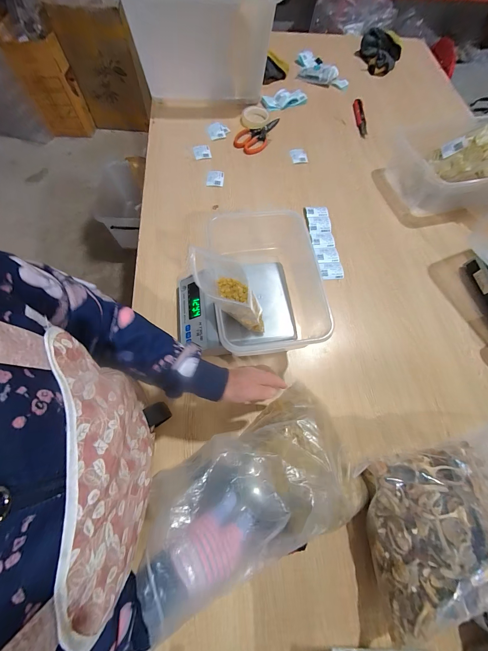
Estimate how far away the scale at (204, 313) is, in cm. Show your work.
Edge pixels: (177, 319), (289, 300)
Actual size across the view: about 25.1 cm
Size in pixels = sqrt((289 - 177)^2 + (319 - 300)^2) = 114 px
Focal length: about 250 px
Distance from the camera = focal length * actual size / size in pixels = 250 * 25.1 / 114 = 55.0 cm
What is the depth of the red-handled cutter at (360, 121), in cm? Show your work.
Edge pixels: (356, 98), (364, 138)
Actual size across the view: about 14.4 cm
Size in pixels = sqrt((364 - 356)^2 + (138 - 98)^2) = 41 px
Distance from the camera = focal length * actual size / size in pixels = 250 * 14.4 / 41 = 87.8 cm
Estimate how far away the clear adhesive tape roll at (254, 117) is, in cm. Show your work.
Edge pixels: (240, 117), (269, 117)
Actual size across the view: about 9.9 cm
Size in pixels = 269 - 240 = 29 px
Distance from the camera = focal length * actual size / size in pixels = 250 * 9.9 / 29 = 85.3 cm
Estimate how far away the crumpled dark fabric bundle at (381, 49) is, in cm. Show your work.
Edge pixels: (387, 31), (370, 75)
Actual size across the view: about 18.9 cm
Size in pixels = sqrt((387 - 370)^2 + (75 - 31)^2) = 47 px
Distance from the camera = focal length * actual size / size in pixels = 250 * 18.9 / 47 = 100.5 cm
